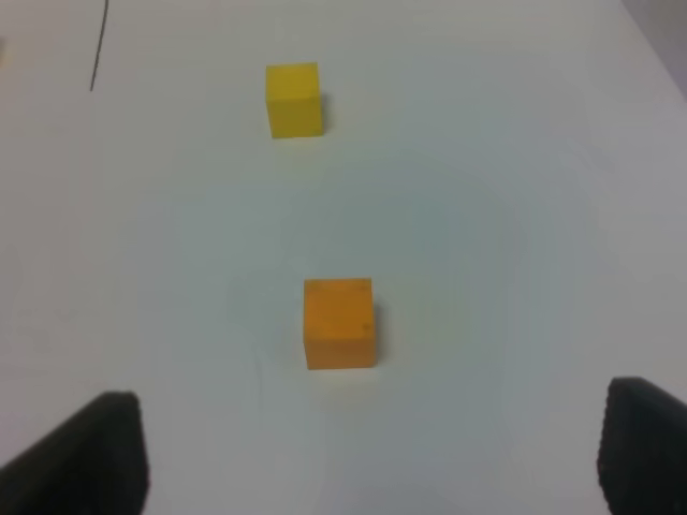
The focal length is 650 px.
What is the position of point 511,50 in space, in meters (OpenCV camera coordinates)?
(0.149, -0.187, 0.593)

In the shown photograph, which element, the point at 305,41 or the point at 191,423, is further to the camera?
the point at 305,41

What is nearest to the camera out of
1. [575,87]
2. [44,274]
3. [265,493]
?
[265,493]

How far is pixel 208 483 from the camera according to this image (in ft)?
1.16

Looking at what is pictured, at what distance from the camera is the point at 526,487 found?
1.158 feet

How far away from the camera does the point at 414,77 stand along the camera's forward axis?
569 mm

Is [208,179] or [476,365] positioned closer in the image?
[476,365]

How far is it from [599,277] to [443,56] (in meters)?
0.26

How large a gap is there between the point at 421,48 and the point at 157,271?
1.048ft

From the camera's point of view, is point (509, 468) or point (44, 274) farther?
point (44, 274)

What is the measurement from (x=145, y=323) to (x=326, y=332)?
124 millimetres

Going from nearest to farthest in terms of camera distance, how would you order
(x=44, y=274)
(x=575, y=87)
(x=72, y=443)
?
(x=72, y=443)
(x=44, y=274)
(x=575, y=87)

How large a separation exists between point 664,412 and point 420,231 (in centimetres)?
36.4

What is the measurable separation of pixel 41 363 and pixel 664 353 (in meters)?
0.38

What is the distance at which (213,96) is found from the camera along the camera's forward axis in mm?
550

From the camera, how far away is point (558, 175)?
497 millimetres

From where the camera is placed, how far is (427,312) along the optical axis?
420 millimetres

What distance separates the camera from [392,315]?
418 millimetres

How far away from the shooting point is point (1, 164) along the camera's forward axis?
49.7 cm

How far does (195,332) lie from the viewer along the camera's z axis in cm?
40.9

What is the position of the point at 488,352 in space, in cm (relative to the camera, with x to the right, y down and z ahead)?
(8.8, 5.8, 40.3)

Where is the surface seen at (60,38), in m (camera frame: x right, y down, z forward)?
(-0.258, -0.199, 0.597)

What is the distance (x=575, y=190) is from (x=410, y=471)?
251 mm
